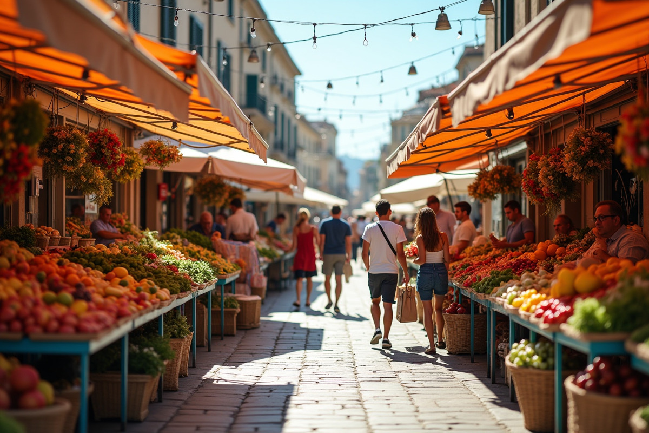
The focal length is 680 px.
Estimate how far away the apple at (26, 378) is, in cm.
417.6
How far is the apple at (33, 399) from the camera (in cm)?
411.7
